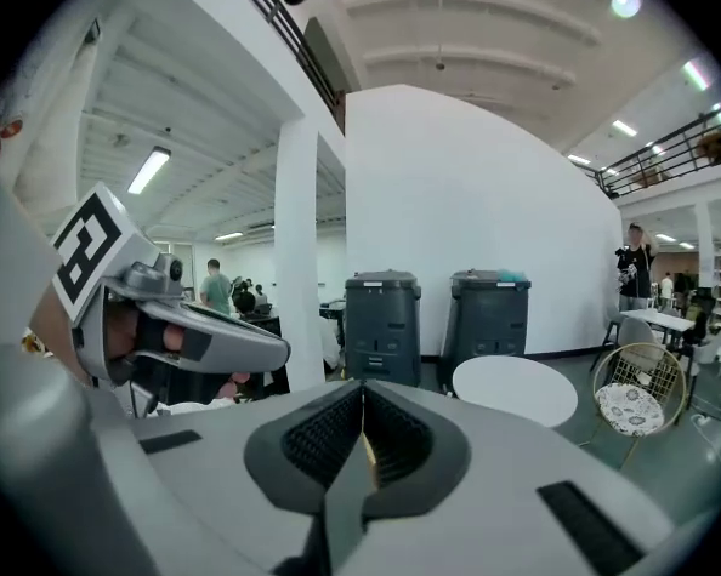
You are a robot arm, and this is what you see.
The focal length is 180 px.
I need to know which is nearer the camera, the table at (515, 389) or the spot at (264, 200).
The table at (515, 389)

Of the two, the spot at (300, 358) and the spot at (510, 252), which one is farther back?
The spot at (510, 252)

Determine whether the spot at (287, 337) is positioned farther from the camera than the spot at (380, 181). Answer yes or no.
No

From the camera, how far is the spot at (520, 351)? No need to be exact.
About 103 cm

I'm wondering how far the spot at (510, 252) is from the table at (515, 389). No need to be exact.
About 172 cm

Between the spot at (520, 351) and the spot at (264, 200), how far is it? No need to be exact.
About 441 cm

Find the distance between the spot at (274, 137) and the camera. No need to be exact.
About 163 cm

Say how far the spot at (287, 337) is from the spot at (380, 181). No need to be exact.
About 192 cm

